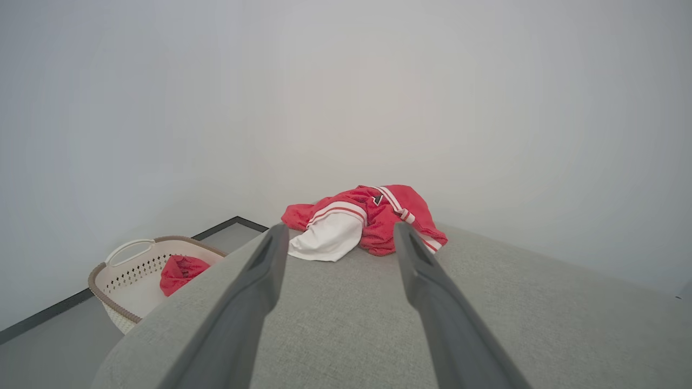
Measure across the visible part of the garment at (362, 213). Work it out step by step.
Actual size ≈ 9.3 cm
Edges: (360, 185), (366, 249)
Size in pixels = √((366 - 360)² + (249 - 185)²) = 64 px
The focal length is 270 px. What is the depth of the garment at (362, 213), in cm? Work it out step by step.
Distance from the camera = focal length · actual size / size in pixels = 270 · 9.3 / 64 = 39.2 cm
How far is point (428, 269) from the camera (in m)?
0.075
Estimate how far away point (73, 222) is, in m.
0.576
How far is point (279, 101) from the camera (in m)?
0.829
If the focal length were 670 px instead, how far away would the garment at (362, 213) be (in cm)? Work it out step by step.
Distance from the camera = focal length · actual size / size in pixels = 670 · 9.3 / 64 = 97.4 cm
